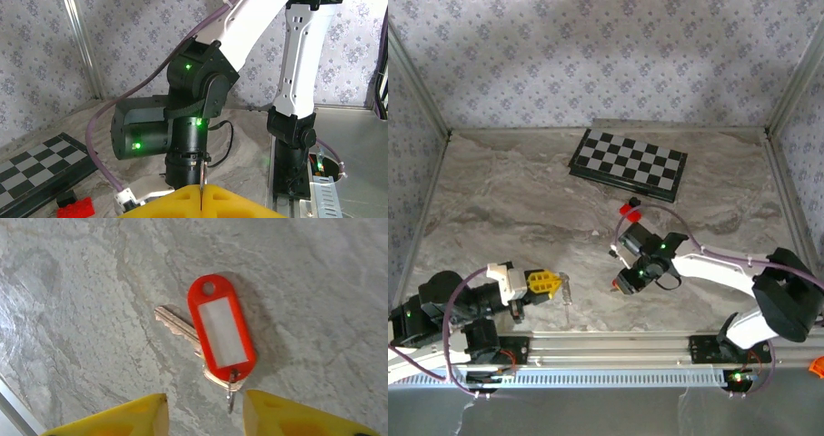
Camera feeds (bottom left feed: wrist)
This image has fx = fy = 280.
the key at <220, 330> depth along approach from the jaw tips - 1.6in
